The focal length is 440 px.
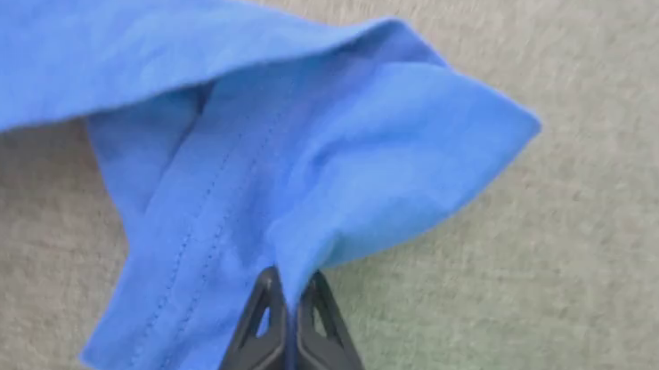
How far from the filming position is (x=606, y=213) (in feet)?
0.473

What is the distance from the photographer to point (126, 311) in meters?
0.108

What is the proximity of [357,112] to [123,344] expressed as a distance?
8.7cm

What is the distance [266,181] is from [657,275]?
12.4 cm

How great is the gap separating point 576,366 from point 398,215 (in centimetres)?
7.1

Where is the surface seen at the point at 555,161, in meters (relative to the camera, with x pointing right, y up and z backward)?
(0.071, 0.007, -0.146)

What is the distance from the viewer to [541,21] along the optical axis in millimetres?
163

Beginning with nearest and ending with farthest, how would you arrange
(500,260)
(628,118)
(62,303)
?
1. (62,303)
2. (500,260)
3. (628,118)

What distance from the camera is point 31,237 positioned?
11.6cm

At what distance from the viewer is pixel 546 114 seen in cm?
15.1

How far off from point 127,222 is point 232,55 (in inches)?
2.11

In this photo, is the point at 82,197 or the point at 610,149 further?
the point at 610,149

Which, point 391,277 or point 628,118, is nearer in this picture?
point 391,277

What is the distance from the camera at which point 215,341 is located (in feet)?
0.354

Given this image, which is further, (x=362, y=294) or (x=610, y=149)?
(x=610, y=149)

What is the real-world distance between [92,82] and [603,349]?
16.1 cm

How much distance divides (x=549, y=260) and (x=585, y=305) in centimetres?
1.7

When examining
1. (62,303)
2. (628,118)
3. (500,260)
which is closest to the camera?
(62,303)

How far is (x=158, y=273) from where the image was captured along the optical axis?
0.365 ft

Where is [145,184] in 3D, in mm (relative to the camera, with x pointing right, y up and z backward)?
(-52, 0, -120)

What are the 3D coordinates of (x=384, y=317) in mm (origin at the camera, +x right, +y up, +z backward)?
(15, -37, -124)

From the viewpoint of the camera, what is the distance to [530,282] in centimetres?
13.3

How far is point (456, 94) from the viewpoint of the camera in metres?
0.121
